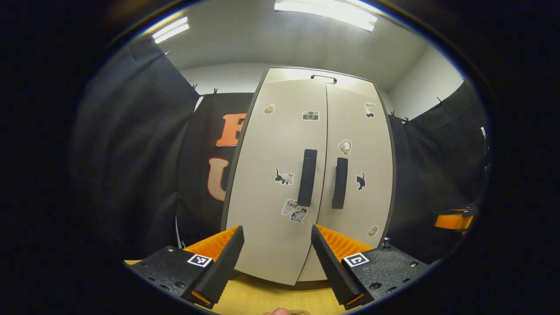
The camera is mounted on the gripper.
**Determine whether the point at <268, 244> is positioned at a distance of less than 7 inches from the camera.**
nope

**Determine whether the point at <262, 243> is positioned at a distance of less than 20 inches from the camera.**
yep

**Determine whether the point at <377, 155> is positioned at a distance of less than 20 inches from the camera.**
yep

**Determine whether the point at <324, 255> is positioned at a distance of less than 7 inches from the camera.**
yep

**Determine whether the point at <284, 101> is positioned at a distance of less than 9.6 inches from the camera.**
nope

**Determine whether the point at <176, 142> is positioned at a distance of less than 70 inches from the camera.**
yep

